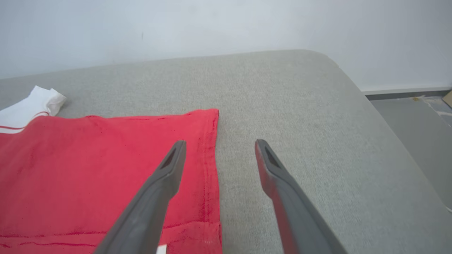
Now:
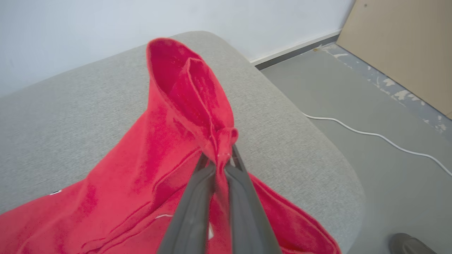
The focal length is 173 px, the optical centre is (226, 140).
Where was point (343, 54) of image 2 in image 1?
[448, 113]
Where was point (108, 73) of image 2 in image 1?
[232, 74]
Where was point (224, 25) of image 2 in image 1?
[332, 52]
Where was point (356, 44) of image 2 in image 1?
out of view
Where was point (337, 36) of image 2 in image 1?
[446, 92]
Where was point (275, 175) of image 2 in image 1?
[393, 234]
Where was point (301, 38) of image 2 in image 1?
[405, 83]
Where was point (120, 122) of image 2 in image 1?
[242, 125]
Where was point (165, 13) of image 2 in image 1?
[283, 29]
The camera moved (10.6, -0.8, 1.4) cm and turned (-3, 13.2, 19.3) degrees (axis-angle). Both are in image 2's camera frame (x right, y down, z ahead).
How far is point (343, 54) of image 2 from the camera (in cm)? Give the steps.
Match in image 1: (448, 113)
Lens distortion: too large to triangulate
Depth by eye ≈ 91.3 cm
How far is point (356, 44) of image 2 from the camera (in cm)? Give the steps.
Match in image 1: out of view, so can't triangulate
Depth by eye ≈ 87.2 cm
